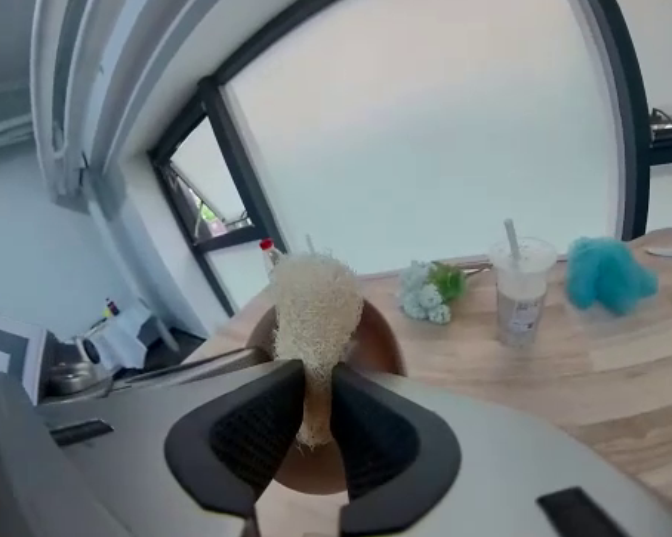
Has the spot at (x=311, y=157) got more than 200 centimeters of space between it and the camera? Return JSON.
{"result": false}
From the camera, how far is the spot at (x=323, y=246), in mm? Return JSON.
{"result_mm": 1149}
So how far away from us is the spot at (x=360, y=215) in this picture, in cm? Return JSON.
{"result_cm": 97.2}
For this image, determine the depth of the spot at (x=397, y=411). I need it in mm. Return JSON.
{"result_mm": 66}
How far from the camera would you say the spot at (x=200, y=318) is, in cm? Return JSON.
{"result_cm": 161.3}
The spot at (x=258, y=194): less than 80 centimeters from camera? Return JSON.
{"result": false}
